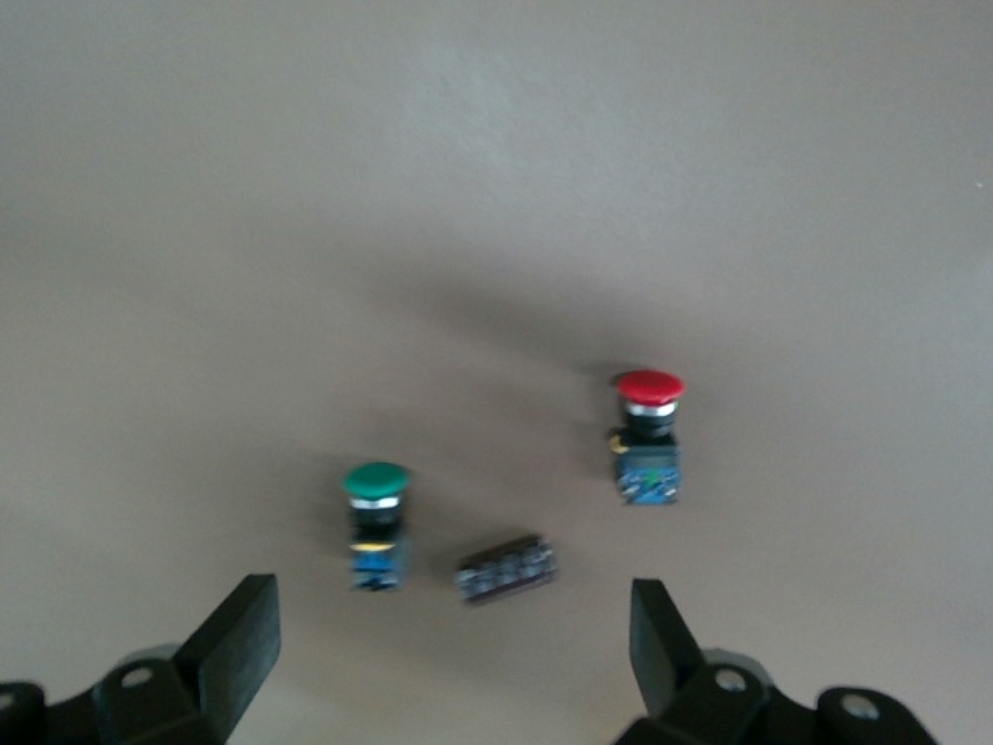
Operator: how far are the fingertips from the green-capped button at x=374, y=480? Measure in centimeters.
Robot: 23.3 centimeters.
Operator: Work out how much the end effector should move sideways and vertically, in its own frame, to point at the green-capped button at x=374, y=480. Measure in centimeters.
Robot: Left by 6.8 centimeters, down by 3.4 centimeters.
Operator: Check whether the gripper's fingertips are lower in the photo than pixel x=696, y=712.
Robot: No.
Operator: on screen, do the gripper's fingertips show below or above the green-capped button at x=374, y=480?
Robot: Below.
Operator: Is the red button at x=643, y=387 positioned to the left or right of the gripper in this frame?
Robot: Right.
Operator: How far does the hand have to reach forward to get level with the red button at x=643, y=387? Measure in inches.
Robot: 8.0 inches.
